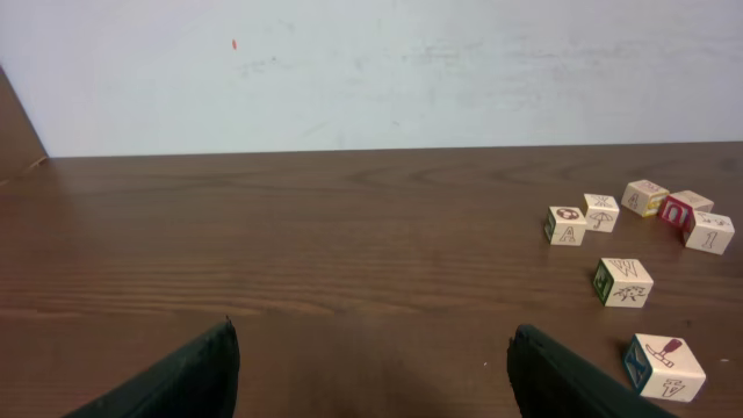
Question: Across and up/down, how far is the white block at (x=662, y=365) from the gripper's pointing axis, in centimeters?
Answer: right 18.4 cm, down 12.1 cm

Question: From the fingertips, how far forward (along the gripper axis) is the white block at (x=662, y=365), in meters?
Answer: 0.099 m

